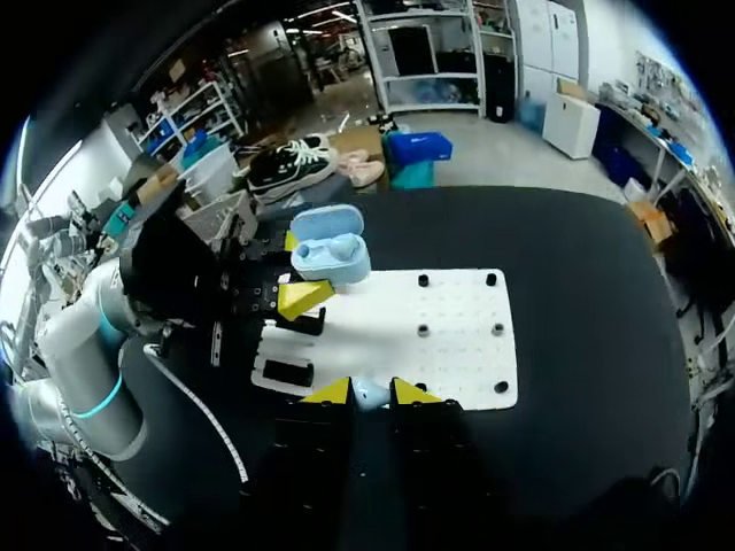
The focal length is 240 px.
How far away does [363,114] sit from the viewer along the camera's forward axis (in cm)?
271.2

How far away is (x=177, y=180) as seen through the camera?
3.302 ft

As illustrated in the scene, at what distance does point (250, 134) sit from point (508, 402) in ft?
9.728

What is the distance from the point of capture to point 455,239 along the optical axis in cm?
31.5

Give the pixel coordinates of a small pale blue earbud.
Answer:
(368, 394)

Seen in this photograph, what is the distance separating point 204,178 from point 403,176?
1308 millimetres

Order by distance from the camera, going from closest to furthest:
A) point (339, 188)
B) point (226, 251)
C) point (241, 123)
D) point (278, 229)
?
point (226, 251) → point (278, 229) → point (339, 188) → point (241, 123)

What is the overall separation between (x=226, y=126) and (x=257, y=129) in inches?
43.19

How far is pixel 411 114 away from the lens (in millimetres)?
2465

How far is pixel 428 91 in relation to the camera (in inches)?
84.22

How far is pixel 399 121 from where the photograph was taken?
7.789 feet

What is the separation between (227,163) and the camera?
54.13 inches

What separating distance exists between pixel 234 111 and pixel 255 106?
1.366 ft

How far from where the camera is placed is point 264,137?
2075 millimetres

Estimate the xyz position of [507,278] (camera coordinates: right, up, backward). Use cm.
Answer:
(16.6, 1.2, -26.7)

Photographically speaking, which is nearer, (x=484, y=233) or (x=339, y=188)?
(x=484, y=233)

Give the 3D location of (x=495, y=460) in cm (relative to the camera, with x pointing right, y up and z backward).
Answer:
(11.9, -16.8, -16.8)

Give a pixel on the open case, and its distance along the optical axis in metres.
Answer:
(331, 256), 0.147 metres

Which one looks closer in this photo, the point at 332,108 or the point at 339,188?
the point at 339,188
